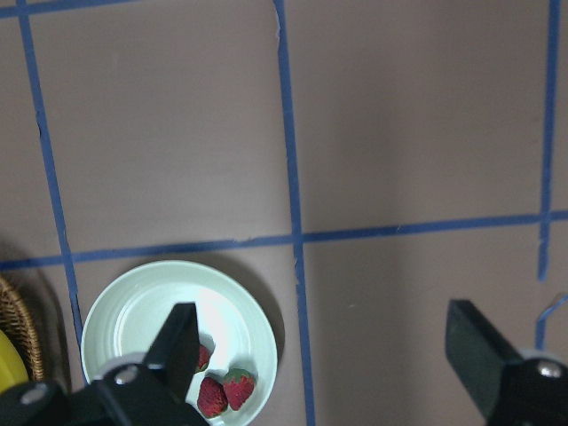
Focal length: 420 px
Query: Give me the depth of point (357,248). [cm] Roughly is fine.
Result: 41 cm
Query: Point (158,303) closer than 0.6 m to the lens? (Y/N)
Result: Y
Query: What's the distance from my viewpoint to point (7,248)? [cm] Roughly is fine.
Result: 43 cm
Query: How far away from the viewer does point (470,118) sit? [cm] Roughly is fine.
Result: 38 cm
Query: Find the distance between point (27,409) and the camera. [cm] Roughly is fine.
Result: 9 cm
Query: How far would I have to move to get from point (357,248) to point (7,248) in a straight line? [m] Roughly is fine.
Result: 0.36 m
